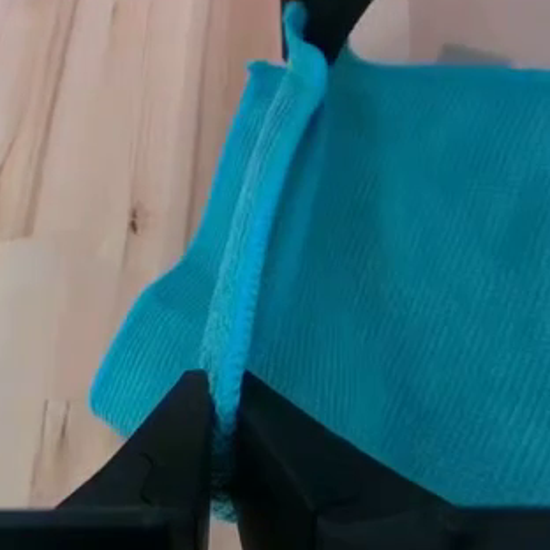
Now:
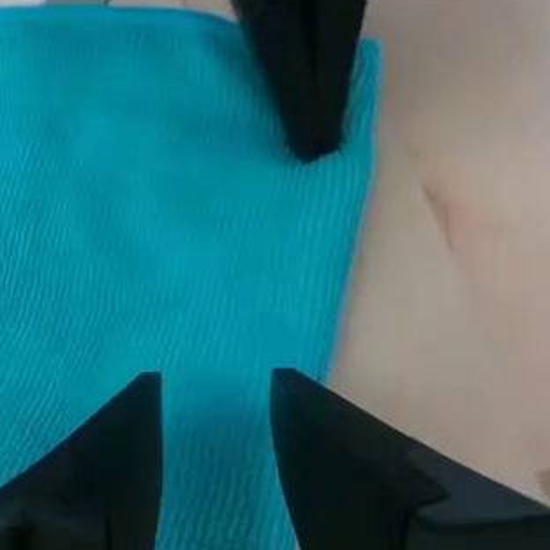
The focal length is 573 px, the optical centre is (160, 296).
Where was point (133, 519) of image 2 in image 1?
on the gripper
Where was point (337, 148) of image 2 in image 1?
moved
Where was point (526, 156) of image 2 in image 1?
out of view
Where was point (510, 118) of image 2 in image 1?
out of view
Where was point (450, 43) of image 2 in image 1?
out of view
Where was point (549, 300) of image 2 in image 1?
out of view
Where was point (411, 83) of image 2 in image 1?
out of view
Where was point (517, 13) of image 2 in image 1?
out of view
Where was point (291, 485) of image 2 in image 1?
on the gripper
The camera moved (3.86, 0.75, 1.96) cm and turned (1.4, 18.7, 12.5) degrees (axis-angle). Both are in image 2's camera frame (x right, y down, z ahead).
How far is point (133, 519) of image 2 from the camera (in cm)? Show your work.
Match in image 1: it moves with the camera, so can't triangulate
Depth by eye ≈ 7.0 cm
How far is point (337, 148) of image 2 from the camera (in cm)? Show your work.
Match in image 1: it moved, so can't triangulate
Depth by eye ≈ 14.4 cm
